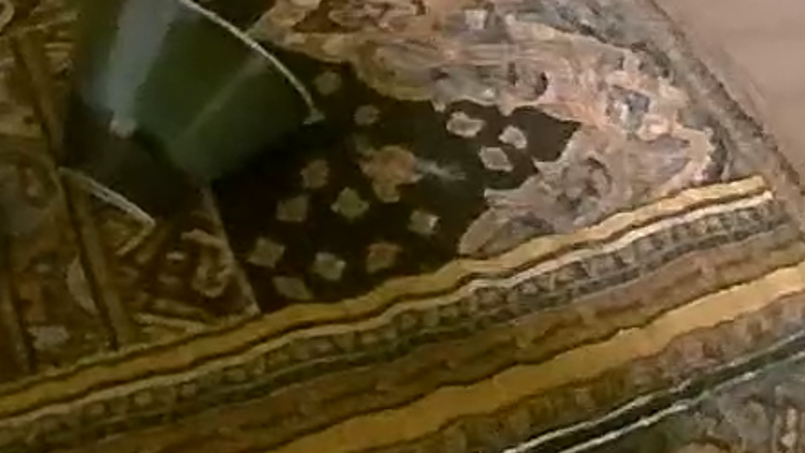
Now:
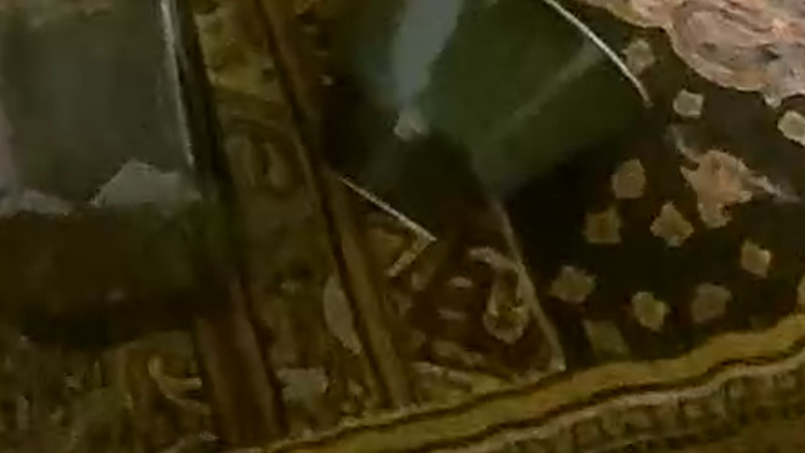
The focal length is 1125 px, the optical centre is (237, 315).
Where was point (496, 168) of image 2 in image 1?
[193, 159]
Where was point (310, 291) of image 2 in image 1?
[57, 270]
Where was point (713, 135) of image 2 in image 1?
[388, 136]
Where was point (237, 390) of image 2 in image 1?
out of view
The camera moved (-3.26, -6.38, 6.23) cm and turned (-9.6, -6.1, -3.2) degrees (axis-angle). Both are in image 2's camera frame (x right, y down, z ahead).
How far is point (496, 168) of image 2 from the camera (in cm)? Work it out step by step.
Same point in image 1: (193, 159)
Lens distortion: small
With the camera's turn undone = (193, 159) rotated by (9.6, 6.1, 3.2) degrees = (328, -39)
Shift in y = -39 − 168 = -207 px
Pixels from centre = -39 − 315 = -354 px
Depth = (focal length × move down − pixels from centre × move ahead) / shift = (1125 × (-6.38) − (-354) × 6.23) / (-207) = (-7177.5 − (-2205.42)) / (-207) = -4972.08 / (-207) = 24.0 cm
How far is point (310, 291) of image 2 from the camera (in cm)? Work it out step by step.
Same point in image 1: (57, 270)
Lens distortion: small
With the camera's turn undone = (57, 270) rotated by (9.6, 6.1, 3.2) degrees = (184, 73)
Shift in y = 73 − 291 = -218 px
Pixels from centre = 73 − 315 = -242 px
Depth = (focal length × move down − pixels from centre × move ahead) / shift = (1125 × (-6.38) − (-242) × 6.23) / (-218) = (-7177.5 − (-1507.66)) / (-218) = -5669.84 / (-218) = 26.0 cm
